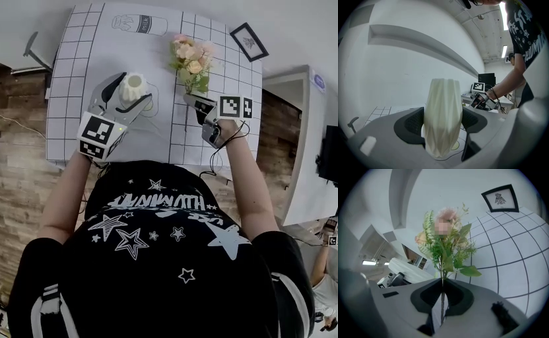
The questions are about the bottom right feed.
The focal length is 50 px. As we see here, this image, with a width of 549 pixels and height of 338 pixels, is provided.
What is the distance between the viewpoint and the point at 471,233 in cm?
20.9

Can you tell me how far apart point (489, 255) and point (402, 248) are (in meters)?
2.36

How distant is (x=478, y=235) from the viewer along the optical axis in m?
0.17

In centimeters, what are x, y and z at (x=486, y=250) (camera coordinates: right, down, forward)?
(12.3, -0.8, 11.9)

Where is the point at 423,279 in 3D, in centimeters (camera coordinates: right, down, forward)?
(-8.8, 11.0, 18.7)

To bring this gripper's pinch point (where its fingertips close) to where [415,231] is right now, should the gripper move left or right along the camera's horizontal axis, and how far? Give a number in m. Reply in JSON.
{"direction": "left", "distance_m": 0.478}

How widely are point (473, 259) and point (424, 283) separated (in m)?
0.14

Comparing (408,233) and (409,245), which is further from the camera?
(409,245)

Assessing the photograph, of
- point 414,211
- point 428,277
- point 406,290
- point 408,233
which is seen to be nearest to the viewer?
point 406,290

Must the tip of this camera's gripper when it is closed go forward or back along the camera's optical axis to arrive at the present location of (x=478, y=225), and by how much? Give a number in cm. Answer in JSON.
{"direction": "forward", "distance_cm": 9.0}

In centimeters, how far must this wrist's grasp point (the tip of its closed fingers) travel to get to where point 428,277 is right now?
12.8

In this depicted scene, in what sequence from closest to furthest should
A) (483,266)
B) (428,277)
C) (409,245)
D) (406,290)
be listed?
(406,290) < (483,266) < (428,277) < (409,245)

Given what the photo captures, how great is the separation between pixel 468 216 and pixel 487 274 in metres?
0.45

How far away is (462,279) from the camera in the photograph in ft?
0.44

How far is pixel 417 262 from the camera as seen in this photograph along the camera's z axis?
1306 mm

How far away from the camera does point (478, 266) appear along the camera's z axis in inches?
4.56

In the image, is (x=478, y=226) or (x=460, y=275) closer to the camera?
(x=460, y=275)

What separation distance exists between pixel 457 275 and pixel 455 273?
1.2cm

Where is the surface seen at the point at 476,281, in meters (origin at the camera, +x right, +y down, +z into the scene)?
(0.080, 0.069, 0.099)

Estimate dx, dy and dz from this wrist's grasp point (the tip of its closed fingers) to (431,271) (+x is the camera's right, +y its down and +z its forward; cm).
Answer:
(-7.5, 6.6, 20.2)

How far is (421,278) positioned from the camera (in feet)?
0.60

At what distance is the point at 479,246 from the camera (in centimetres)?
14.5

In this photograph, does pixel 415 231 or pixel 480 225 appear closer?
pixel 480 225

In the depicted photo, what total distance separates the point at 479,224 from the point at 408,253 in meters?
3.13

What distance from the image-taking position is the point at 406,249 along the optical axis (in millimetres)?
1942

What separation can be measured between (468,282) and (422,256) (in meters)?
1.22

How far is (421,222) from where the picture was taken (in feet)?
1.77
